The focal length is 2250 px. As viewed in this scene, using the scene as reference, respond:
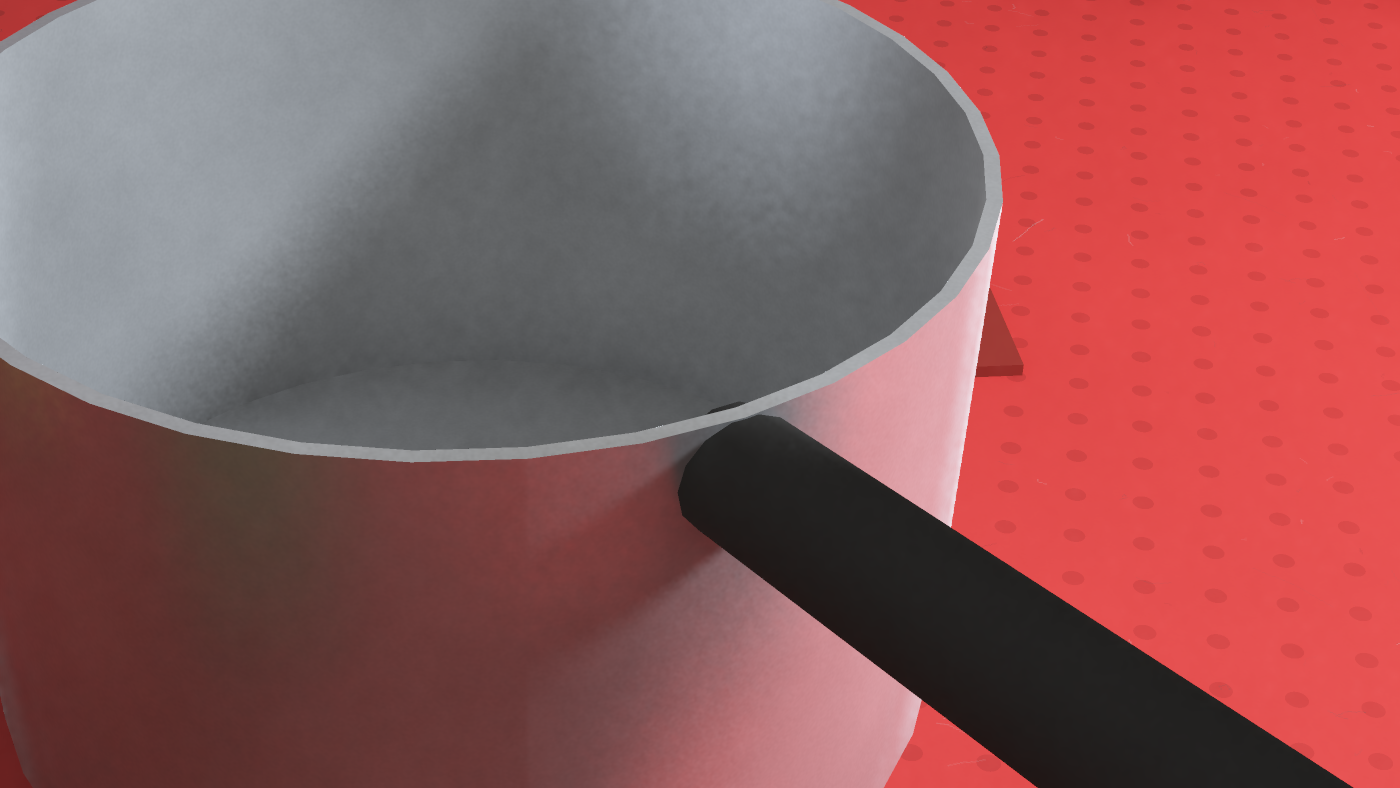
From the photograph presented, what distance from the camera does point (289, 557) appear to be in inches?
13.62

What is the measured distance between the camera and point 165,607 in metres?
0.361

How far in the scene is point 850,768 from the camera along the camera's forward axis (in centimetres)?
42.1

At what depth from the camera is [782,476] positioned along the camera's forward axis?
1.082ft

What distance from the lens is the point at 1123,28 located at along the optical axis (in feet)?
2.416

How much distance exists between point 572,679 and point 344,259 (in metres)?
0.195

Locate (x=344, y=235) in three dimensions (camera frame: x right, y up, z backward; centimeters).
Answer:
(-8.3, 3.7, -52.8)

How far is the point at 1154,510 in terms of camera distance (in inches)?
20.51

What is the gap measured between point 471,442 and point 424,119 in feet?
0.248

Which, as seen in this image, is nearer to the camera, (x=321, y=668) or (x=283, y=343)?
(x=321, y=668)

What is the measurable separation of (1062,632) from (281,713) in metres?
0.142

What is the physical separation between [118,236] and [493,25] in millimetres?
95

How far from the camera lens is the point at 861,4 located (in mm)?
744

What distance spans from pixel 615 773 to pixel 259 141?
194 millimetres

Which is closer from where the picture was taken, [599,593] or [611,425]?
[599,593]

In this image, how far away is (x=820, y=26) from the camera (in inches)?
18.68

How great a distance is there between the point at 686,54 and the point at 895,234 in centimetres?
6.7

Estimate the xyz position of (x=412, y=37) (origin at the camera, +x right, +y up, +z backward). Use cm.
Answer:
(-6.5, 8.0, -50.6)

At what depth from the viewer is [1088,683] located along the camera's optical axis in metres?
0.275

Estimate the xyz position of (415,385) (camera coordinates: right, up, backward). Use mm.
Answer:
(-69, 2, -545)
